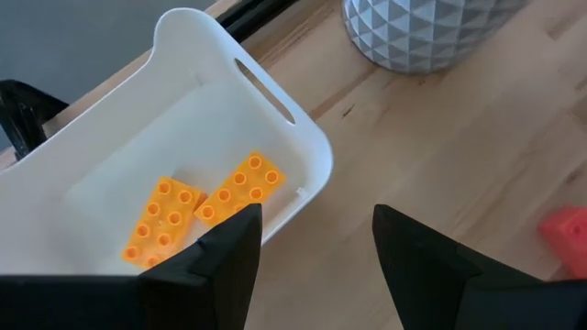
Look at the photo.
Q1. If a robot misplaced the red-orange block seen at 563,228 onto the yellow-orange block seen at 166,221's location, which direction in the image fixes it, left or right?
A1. right

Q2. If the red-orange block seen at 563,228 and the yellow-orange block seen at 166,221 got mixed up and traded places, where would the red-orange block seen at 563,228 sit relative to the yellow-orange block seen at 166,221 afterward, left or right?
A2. left

